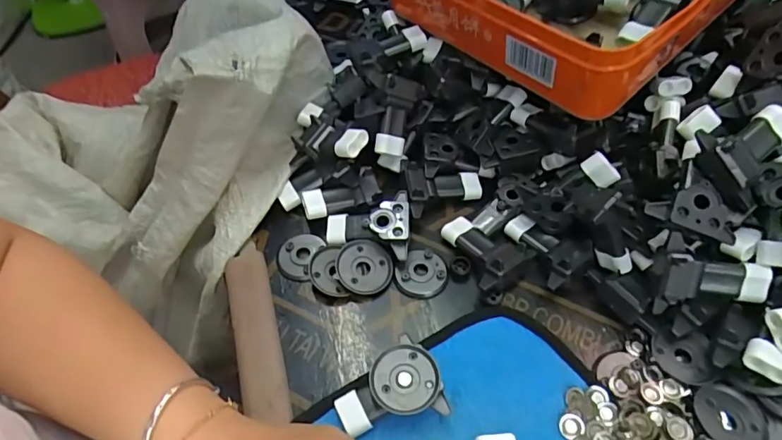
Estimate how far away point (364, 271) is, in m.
0.38
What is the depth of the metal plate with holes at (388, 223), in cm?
38.7
